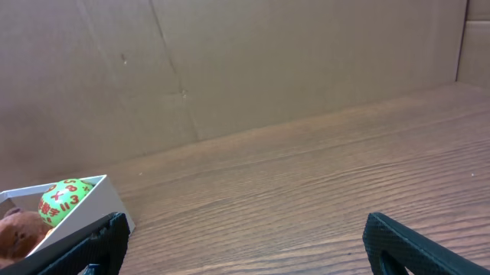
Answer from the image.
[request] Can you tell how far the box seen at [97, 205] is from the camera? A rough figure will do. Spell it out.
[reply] three hundred thirty millimetres
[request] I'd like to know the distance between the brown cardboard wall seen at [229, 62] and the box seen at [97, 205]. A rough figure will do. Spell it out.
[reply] three hundred eighty-eight millimetres
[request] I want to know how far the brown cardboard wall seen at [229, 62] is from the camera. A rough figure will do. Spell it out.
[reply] five hundred sixty-four millimetres
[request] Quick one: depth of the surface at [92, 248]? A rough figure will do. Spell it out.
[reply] seventy-four millimetres
